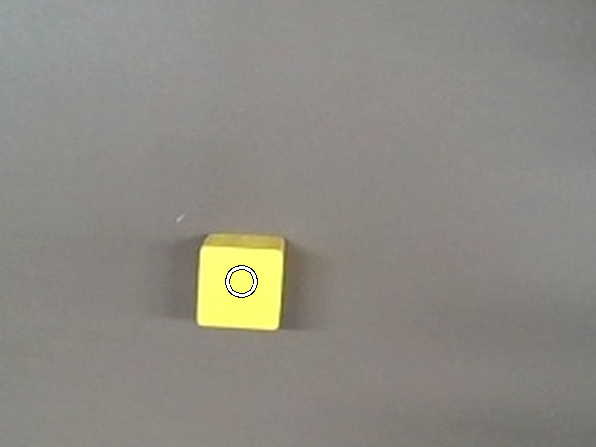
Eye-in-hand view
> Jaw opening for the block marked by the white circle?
53 millimetres
